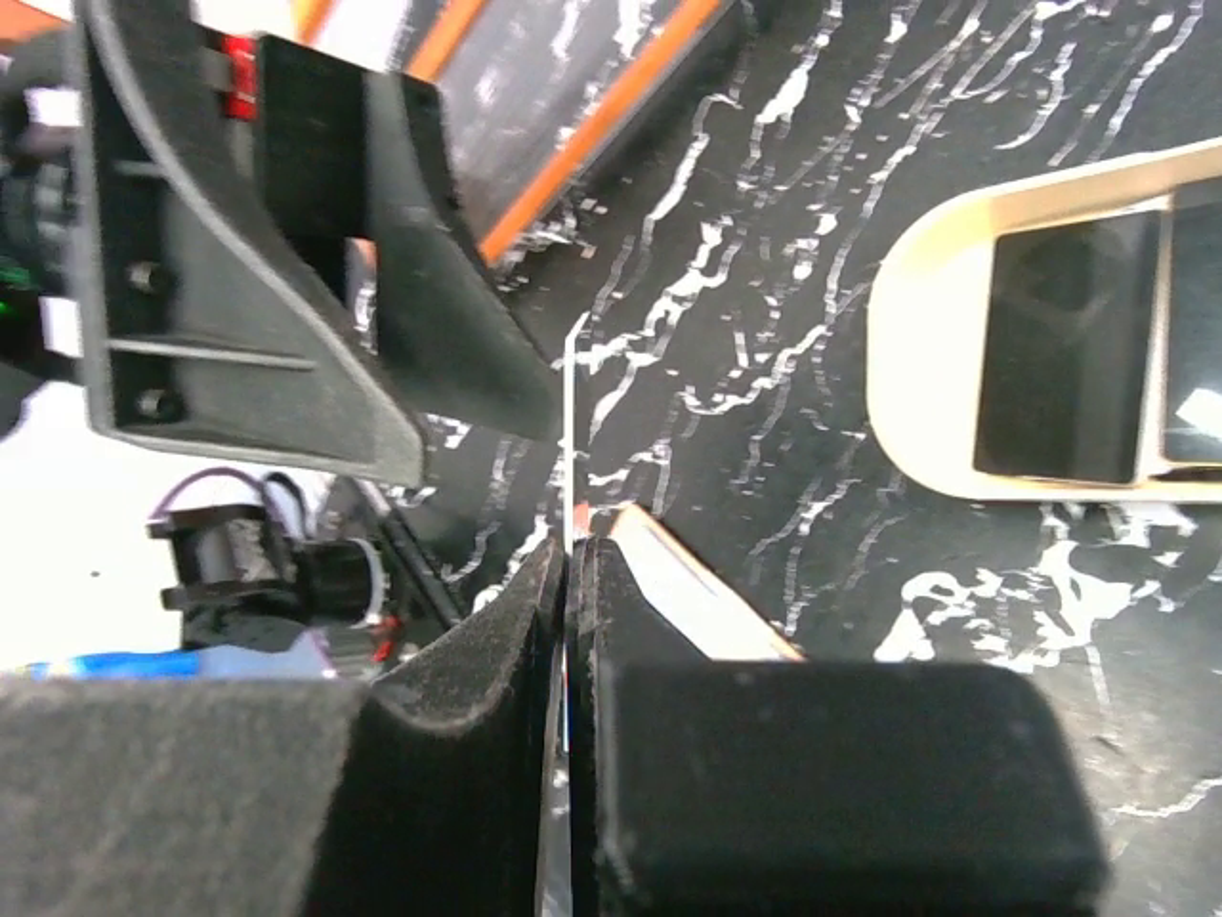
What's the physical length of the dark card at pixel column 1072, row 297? 84 mm
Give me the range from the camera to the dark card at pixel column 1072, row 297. 246 mm
